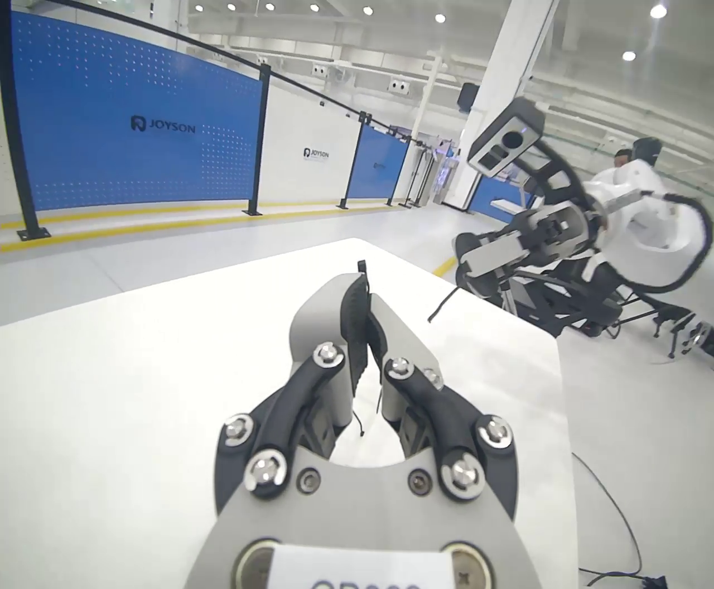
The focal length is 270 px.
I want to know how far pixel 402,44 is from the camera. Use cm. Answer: 436.8 cm
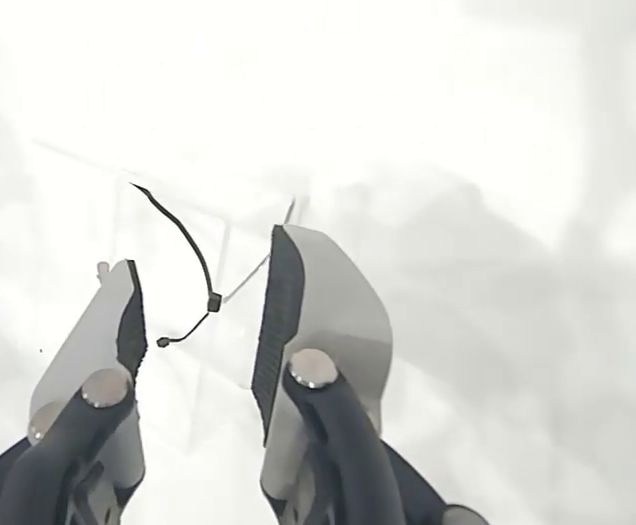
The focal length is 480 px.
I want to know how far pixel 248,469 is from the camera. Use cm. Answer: 21.3 cm
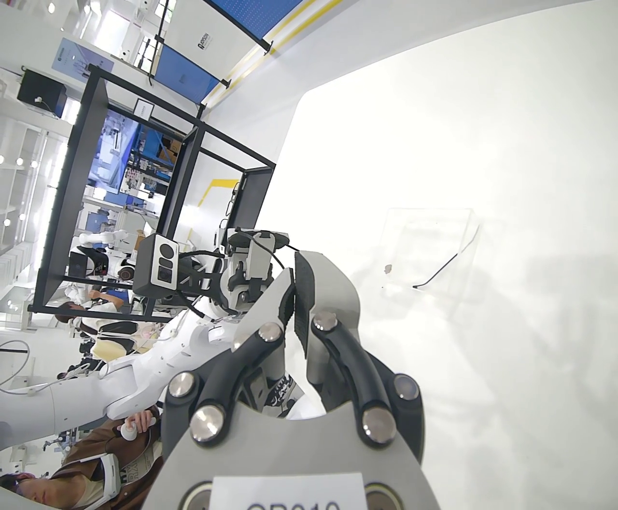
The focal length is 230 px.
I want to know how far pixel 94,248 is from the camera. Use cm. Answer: 207.0 cm
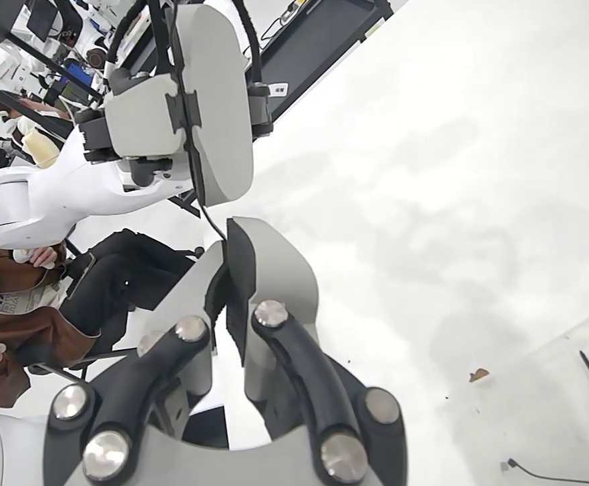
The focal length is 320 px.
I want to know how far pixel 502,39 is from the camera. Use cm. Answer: 33.1 cm
